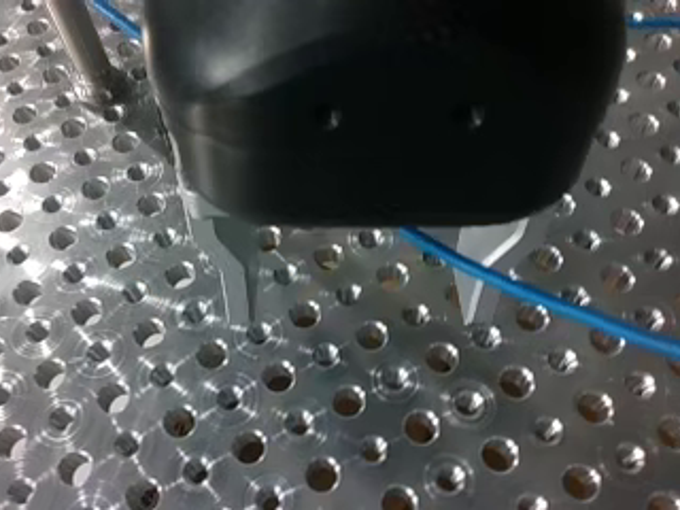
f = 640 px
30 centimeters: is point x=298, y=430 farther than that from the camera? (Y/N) N
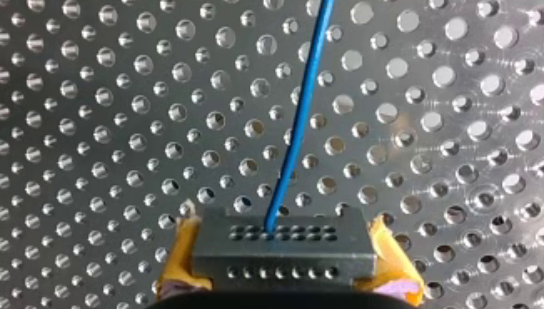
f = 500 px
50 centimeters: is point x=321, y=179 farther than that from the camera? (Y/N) N
